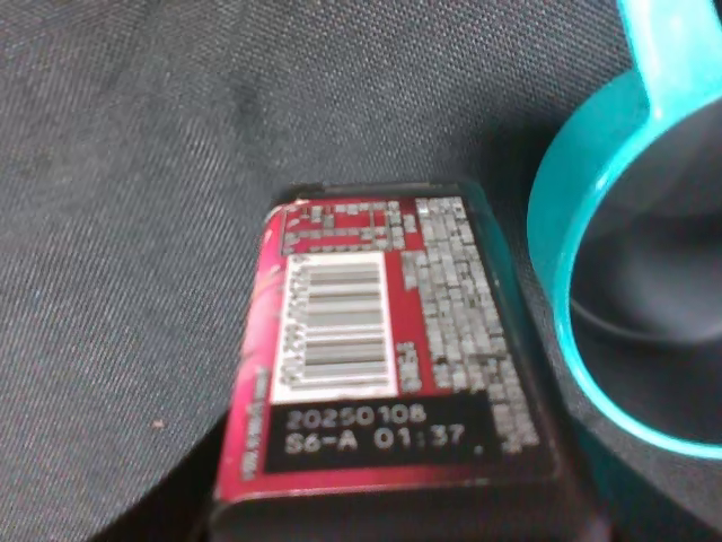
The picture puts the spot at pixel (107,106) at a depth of 0.229 meters.
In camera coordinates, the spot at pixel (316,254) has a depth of 0.113 meters.
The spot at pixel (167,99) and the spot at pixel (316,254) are 0.139 meters apart.
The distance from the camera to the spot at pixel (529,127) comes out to 0.228 meters.
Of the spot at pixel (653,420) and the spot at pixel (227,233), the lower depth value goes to the spot at pixel (653,420).
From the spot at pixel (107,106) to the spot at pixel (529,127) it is 0.140 meters.
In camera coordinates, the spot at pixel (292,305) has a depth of 0.102 meters.
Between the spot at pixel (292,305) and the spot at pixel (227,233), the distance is 0.149 meters.
